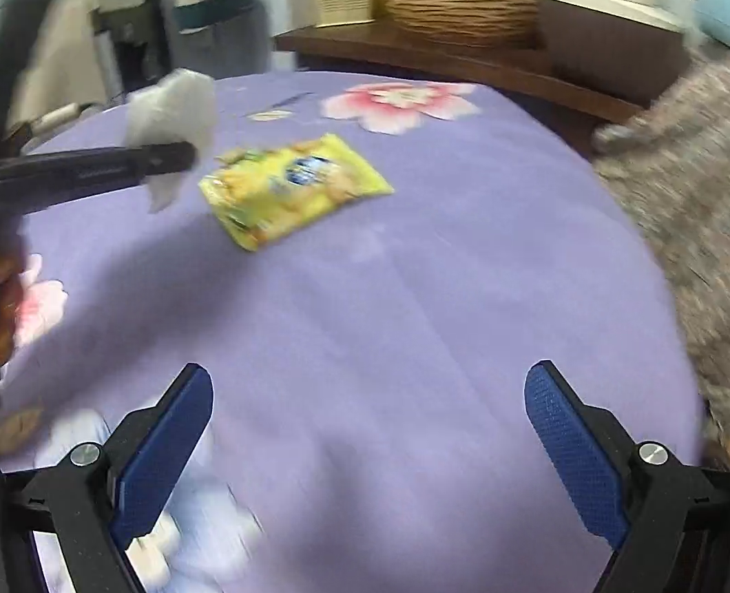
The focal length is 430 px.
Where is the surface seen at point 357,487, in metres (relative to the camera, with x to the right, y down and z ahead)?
(-0.003, 0.085, 0.176)

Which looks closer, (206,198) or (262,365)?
(262,365)

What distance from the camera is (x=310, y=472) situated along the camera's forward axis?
0.597 ft

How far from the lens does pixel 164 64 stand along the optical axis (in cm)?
81.7

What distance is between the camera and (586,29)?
0.442 m

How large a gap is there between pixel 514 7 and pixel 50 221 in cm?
75.2

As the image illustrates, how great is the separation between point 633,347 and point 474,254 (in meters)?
0.116

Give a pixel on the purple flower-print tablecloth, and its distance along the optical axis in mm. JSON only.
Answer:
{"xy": [437, 321], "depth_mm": 233}

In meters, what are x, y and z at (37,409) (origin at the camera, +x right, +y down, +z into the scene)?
(-0.201, 0.076, 0.198)

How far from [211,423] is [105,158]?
0.144 meters

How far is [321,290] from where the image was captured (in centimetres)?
25.6

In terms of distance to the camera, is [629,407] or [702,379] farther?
[702,379]

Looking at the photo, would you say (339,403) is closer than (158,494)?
No

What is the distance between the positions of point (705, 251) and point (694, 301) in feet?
0.310

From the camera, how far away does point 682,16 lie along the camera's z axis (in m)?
0.600

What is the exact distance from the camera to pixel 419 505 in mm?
168

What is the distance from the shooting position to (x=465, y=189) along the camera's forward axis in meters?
0.305

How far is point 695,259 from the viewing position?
535 mm
